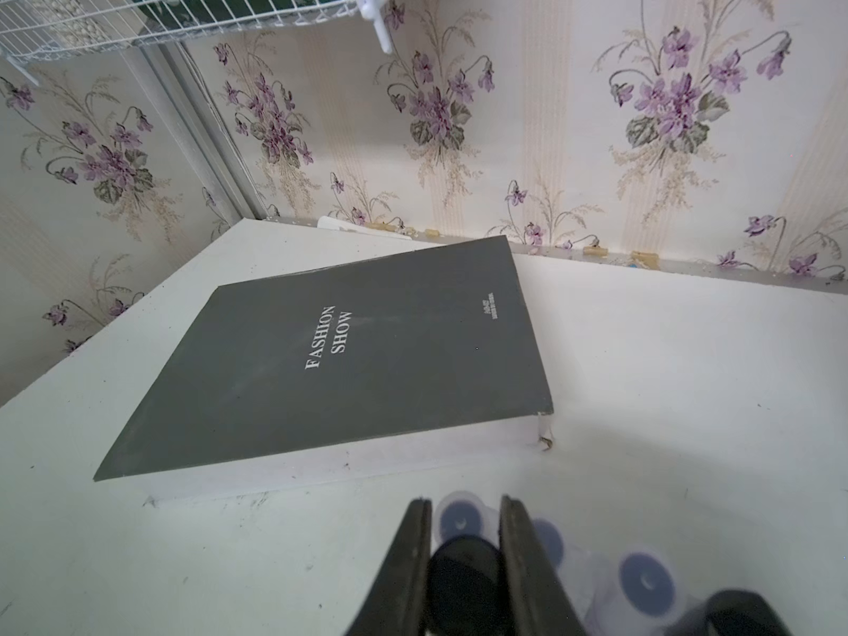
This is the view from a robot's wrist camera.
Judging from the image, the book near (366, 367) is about 26.8 cm long.
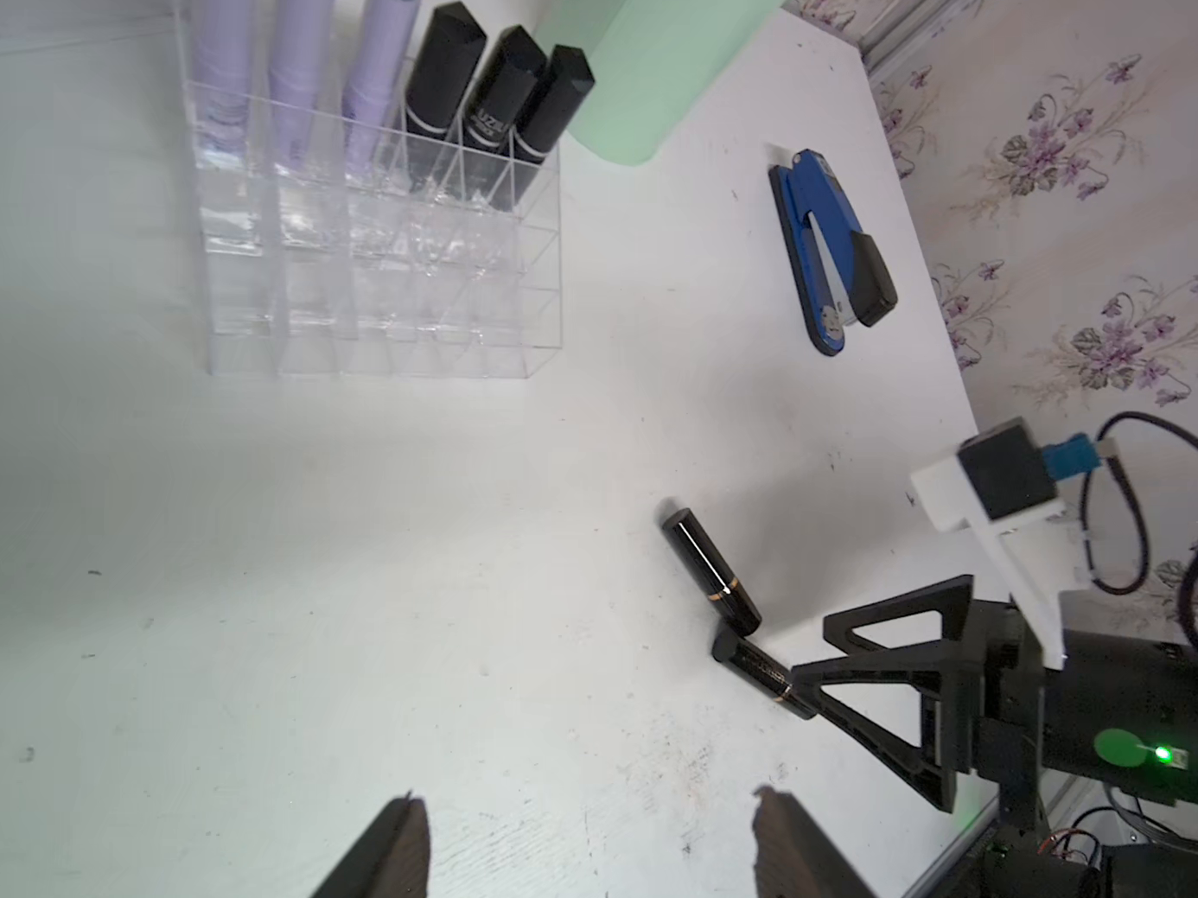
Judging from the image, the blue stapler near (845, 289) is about 13.6 cm long.
